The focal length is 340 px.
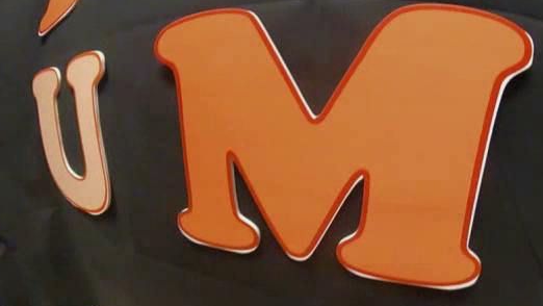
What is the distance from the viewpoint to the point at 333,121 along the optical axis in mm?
268

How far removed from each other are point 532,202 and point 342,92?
0.634 feet

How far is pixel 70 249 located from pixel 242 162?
0.60 m

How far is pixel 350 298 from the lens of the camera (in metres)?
0.32

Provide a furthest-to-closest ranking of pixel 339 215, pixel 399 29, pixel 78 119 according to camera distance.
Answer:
pixel 78 119 → pixel 339 215 → pixel 399 29

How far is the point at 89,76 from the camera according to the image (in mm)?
396

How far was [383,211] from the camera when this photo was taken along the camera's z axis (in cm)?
27.0

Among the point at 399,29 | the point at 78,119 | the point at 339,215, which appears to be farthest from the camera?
the point at 78,119

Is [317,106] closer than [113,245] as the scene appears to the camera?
Yes

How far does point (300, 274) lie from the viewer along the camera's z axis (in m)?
0.34

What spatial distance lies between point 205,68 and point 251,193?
0.475 ft

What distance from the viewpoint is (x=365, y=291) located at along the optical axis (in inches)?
12.09

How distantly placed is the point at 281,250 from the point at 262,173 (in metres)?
0.10

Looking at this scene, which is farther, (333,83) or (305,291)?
(305,291)

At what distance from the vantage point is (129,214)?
1.465ft

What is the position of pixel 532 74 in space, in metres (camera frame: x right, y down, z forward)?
(0.191, -0.082, 0.192)

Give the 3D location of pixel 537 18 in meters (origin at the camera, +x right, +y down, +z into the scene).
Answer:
(0.191, -0.136, 0.177)

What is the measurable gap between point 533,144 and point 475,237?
0.11 m

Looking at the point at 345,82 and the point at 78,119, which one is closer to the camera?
the point at 345,82

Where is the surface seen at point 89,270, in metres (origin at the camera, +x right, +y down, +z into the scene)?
(-0.419, 0.262, 0.618)

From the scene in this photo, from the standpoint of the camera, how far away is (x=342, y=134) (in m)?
0.27

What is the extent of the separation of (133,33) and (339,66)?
0.25m

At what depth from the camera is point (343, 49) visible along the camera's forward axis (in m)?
0.25
